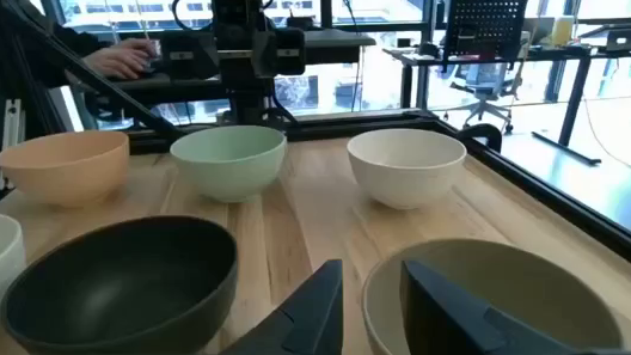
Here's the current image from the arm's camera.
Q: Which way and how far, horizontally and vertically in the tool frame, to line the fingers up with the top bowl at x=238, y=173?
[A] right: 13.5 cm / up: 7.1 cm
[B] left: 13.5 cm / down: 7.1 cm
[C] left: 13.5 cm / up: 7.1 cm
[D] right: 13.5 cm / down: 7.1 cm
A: B
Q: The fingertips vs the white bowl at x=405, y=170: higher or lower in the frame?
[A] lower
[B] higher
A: A
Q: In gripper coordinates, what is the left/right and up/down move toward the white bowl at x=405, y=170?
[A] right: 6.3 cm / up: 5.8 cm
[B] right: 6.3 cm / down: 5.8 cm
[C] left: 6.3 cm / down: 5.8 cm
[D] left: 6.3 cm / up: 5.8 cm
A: B
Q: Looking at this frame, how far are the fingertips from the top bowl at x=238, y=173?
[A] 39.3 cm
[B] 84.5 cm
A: A
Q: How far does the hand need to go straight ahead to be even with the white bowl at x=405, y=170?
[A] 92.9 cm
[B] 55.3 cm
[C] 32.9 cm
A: C
